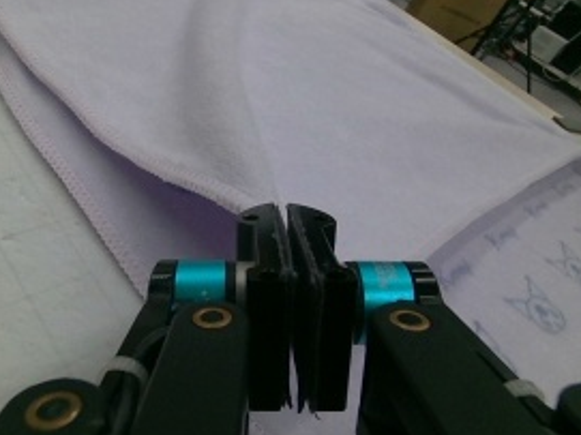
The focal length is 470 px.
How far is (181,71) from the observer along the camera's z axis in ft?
0.76

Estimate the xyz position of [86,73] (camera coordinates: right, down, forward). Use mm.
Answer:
(-92, -65, 201)

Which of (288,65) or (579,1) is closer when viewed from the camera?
(288,65)

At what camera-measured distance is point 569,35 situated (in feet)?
10.01

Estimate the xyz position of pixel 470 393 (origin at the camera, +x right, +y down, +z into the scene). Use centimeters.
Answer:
(2.2, 2.1, 5.9)

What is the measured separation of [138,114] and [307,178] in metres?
0.08

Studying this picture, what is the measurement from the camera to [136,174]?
171mm

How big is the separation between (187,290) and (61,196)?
9.5 cm

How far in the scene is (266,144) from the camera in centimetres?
21.8

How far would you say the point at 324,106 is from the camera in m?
0.27

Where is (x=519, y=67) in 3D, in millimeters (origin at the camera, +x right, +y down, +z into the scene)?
(1361, -900, 2961)

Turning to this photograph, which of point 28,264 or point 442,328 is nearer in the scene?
point 442,328

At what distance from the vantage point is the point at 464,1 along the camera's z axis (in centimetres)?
256.3

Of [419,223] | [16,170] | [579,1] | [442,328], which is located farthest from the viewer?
[579,1]

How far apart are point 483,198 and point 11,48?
0.797 ft

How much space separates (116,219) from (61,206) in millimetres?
19

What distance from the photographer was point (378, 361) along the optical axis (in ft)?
0.23

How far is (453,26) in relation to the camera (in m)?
2.65

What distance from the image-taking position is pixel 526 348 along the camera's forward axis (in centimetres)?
19.1

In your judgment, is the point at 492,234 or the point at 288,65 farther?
the point at 288,65

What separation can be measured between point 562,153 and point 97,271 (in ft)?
1.08

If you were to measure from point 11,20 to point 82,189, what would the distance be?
0.11 meters

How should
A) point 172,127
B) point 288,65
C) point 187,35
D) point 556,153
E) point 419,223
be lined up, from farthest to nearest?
point 556,153 > point 288,65 > point 187,35 > point 419,223 > point 172,127
